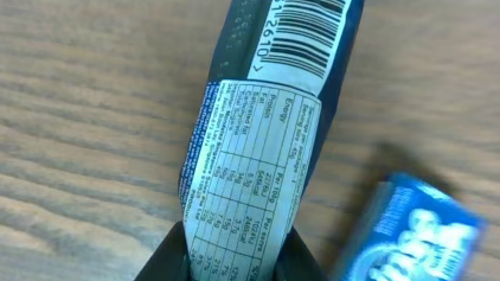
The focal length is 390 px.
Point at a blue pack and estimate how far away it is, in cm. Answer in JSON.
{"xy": [292, 21], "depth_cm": 7.7}
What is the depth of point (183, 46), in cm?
19.4
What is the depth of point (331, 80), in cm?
7.6
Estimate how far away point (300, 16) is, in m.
0.077
